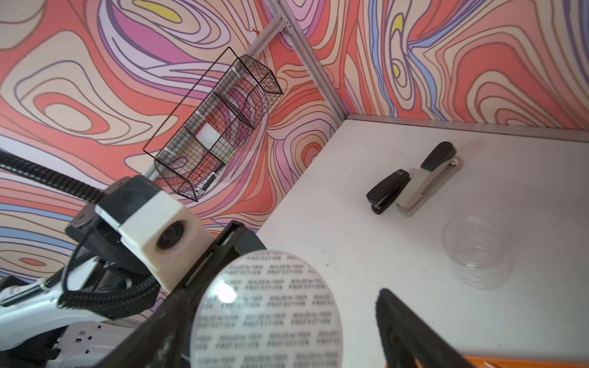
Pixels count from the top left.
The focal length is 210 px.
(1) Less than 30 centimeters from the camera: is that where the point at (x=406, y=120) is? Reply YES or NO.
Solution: NO
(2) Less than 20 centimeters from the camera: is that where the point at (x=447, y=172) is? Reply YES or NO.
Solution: NO
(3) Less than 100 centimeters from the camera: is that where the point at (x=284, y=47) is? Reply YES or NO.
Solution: YES
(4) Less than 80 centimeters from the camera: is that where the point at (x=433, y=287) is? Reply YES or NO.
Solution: YES
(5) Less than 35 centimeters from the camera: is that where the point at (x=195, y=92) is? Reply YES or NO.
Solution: NO
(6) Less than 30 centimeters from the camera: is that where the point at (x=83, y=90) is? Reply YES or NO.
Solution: NO
